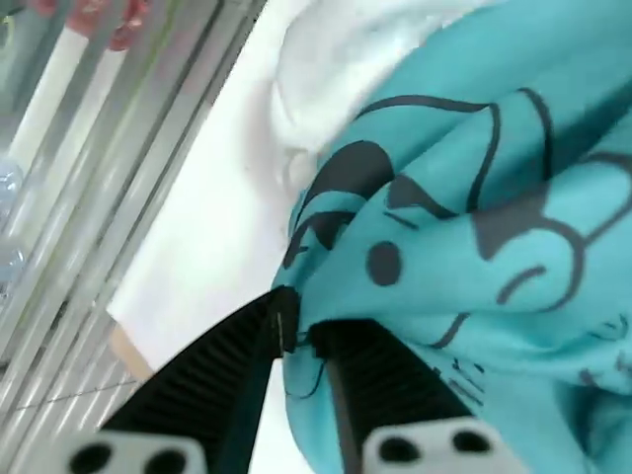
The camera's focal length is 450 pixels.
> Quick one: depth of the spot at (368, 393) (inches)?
Somewhere near 3.6 inches.
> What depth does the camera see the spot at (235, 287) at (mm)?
The spot at (235, 287) sits about 220 millimeters away.
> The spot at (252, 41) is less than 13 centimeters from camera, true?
nope
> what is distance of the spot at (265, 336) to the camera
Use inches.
I'd estimate 4.4 inches.
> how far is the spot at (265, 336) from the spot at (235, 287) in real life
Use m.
I get 0.112 meters.
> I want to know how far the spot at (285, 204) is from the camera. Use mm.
The camera is 212 millimeters from the spot at (285, 204).
